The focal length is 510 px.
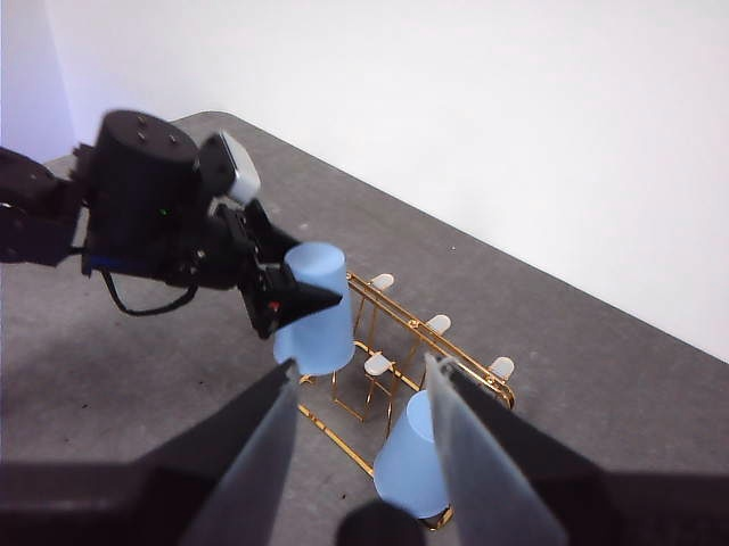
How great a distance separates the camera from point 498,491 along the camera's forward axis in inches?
3.37

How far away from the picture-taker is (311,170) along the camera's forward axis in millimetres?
998

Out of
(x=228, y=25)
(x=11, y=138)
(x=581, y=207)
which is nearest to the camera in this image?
(x=581, y=207)

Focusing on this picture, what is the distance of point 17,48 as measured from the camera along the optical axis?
1.19 m

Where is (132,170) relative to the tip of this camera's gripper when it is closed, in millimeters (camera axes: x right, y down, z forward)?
(-152, -93, 200)

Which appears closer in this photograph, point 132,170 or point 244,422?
point 244,422

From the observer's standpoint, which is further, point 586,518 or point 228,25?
point 228,25

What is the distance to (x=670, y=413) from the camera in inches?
26.81

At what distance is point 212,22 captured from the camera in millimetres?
1011

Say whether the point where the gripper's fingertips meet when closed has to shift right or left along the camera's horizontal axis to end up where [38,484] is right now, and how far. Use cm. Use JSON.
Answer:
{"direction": "left", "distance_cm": 3.6}

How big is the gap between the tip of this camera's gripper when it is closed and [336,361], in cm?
35.0

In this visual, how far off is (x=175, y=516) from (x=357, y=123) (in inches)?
36.85

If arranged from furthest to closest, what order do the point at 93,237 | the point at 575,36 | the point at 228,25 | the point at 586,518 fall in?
the point at 228,25 > the point at 575,36 > the point at 93,237 > the point at 586,518

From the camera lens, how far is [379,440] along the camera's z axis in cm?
58.6

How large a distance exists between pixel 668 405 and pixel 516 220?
351mm

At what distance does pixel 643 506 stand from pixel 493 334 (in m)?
0.70

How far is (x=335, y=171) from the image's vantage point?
1.01m

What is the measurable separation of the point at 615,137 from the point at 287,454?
2.401 ft

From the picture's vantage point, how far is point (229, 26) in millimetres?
994

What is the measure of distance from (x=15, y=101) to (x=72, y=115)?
0.18m

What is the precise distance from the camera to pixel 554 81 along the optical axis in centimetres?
72.2

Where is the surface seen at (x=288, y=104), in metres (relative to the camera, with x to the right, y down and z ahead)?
(-0.167, -0.329, 1.011)

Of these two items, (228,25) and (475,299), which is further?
(228,25)

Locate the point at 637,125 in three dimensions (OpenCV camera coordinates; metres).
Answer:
(0.352, -0.195, 0.689)

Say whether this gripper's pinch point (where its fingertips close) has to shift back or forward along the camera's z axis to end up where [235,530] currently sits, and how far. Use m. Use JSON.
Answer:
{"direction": "back", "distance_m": 0.042}

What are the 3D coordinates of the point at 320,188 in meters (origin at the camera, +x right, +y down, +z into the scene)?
(-0.099, -0.155, 0.955)

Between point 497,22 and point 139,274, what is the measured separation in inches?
23.78
